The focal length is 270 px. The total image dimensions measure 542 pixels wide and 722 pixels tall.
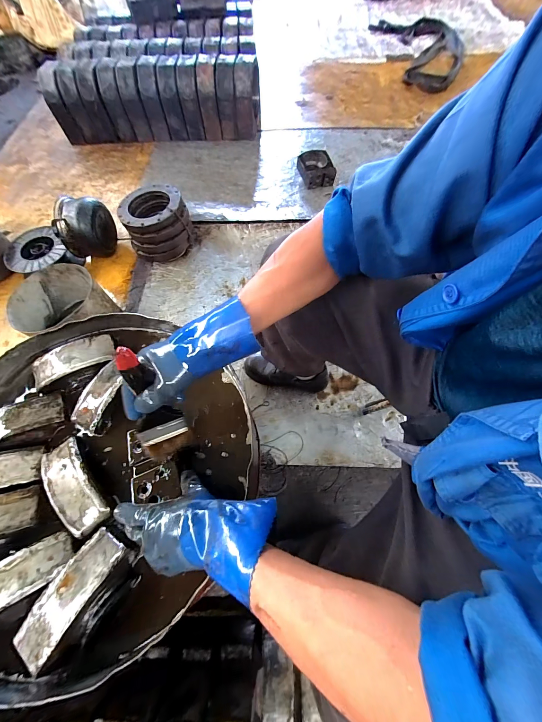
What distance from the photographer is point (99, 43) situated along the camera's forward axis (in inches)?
62.78

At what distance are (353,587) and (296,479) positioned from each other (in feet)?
1.714

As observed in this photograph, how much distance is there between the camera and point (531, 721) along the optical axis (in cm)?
14.8

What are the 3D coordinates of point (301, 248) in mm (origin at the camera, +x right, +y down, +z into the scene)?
(41, -151, 364)

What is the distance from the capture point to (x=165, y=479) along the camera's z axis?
42.4cm

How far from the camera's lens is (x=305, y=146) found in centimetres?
165.9

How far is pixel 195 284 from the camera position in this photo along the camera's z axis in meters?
1.087

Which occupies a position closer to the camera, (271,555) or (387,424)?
(271,555)

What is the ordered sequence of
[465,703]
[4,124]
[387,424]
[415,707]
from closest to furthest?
[465,703] < [415,707] < [387,424] < [4,124]

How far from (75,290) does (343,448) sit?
110.4 cm

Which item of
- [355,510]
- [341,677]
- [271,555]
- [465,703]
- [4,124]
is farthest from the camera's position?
[4,124]

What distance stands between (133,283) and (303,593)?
1141 millimetres

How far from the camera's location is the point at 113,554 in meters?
0.396

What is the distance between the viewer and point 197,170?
1.489 m

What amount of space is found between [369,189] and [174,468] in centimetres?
46.5

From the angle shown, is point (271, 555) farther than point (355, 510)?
No

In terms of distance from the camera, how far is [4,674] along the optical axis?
0.371 m

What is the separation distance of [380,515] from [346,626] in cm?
21.4

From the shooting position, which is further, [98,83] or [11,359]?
[98,83]

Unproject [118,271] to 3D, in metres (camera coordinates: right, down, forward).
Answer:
(-0.644, -0.376, 1.149)

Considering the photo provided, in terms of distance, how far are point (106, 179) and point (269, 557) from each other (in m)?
1.875

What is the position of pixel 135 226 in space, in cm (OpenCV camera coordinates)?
(-50.4, -49.8, 100.8)

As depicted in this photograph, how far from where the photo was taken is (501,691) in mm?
164
